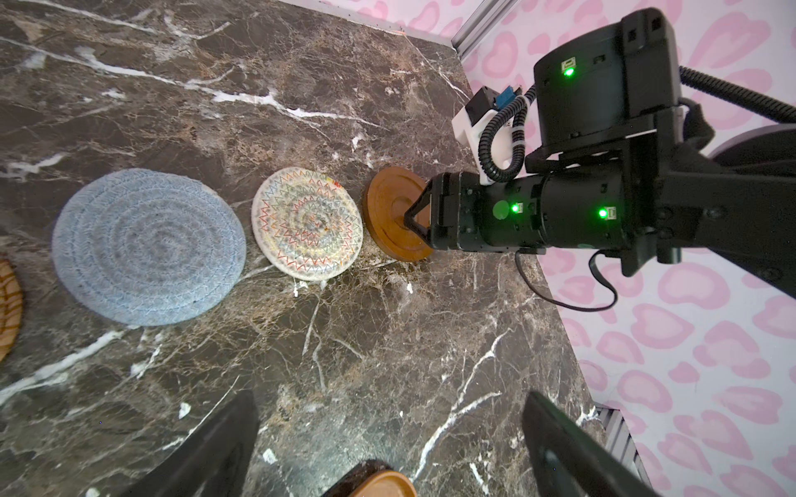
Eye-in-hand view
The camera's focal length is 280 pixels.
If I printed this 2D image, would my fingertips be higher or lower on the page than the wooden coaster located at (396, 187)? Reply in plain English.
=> The fingertips are lower in the 2D image.
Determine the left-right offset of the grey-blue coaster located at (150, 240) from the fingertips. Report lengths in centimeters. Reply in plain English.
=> 16.4 cm left to line up with the grey-blue coaster located at (150, 240).
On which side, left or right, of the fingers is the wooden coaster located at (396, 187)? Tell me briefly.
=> My answer: right.
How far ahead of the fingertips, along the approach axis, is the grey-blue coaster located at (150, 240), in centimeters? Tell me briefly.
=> 11.8 cm in the pointing direction.
